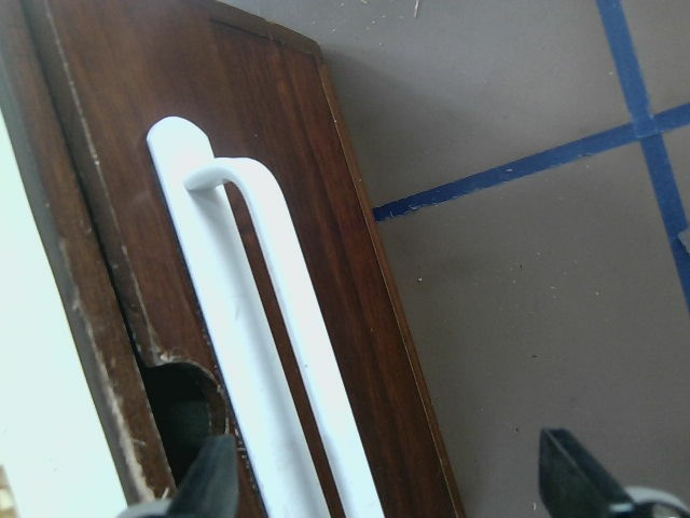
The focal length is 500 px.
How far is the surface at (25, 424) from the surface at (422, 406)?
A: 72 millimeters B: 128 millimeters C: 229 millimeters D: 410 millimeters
C
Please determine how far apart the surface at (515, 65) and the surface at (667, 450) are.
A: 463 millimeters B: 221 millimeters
B
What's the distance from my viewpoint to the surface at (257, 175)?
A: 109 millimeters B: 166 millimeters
B
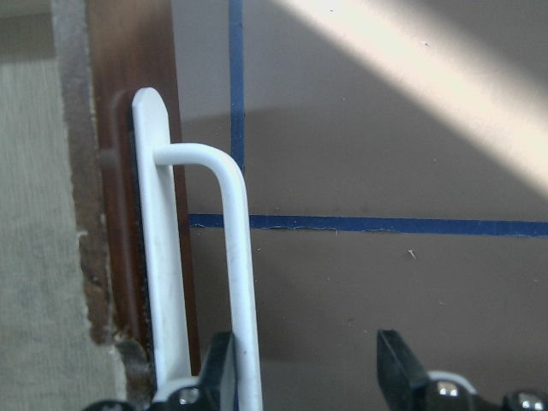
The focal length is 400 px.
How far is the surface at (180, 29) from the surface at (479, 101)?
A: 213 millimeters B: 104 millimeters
A
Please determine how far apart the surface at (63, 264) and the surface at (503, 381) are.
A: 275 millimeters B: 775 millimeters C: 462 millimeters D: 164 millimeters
A
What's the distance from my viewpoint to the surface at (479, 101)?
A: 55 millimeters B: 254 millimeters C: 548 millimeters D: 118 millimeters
B
